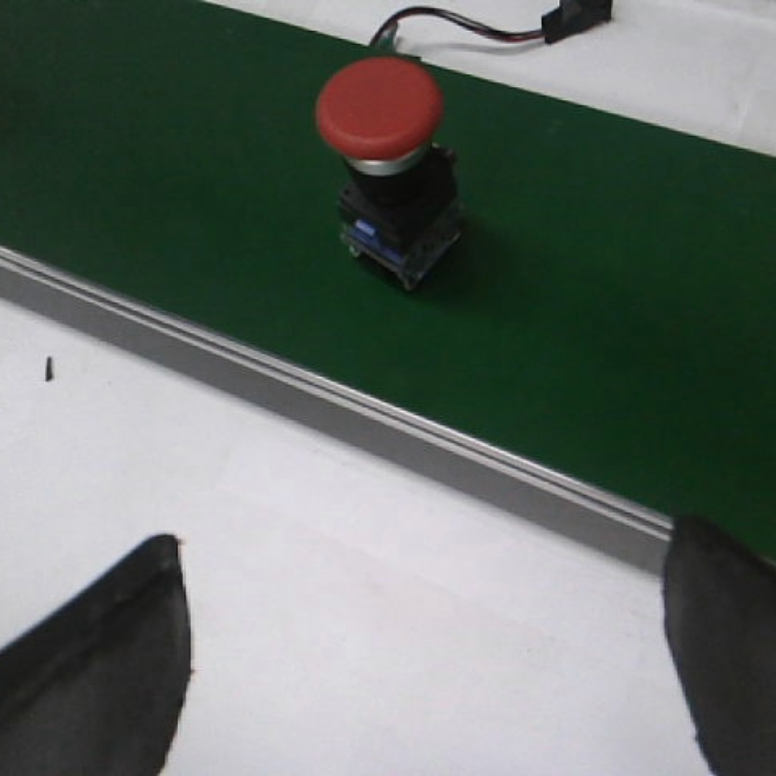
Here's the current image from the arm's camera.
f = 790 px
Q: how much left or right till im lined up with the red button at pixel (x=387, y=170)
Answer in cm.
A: Left by 1.3 cm
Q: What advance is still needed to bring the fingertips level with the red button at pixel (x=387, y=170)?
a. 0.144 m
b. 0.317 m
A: a. 0.144 m
